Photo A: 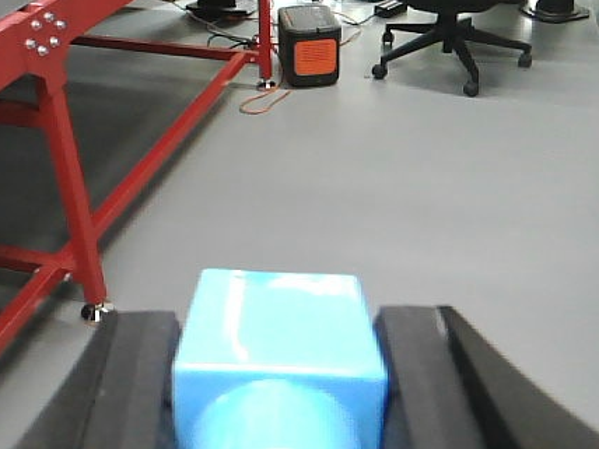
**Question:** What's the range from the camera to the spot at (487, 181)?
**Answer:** 7.2 feet

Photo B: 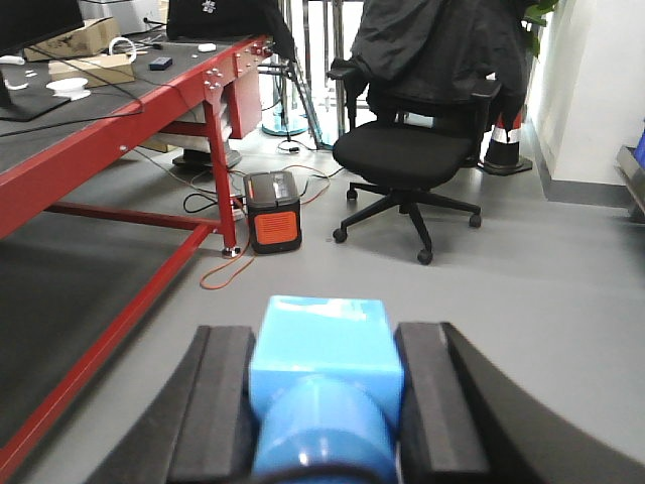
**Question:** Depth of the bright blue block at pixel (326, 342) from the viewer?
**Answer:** 0.3 feet

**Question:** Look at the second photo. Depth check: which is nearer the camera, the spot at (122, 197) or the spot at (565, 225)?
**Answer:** The spot at (565, 225)

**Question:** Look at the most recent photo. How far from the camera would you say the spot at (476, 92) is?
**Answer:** 5.8 feet

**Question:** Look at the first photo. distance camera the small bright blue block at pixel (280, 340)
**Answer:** 0.3 feet

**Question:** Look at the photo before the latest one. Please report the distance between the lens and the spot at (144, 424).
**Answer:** 0.3 feet

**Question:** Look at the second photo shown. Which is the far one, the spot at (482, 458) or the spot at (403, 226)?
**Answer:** The spot at (403, 226)

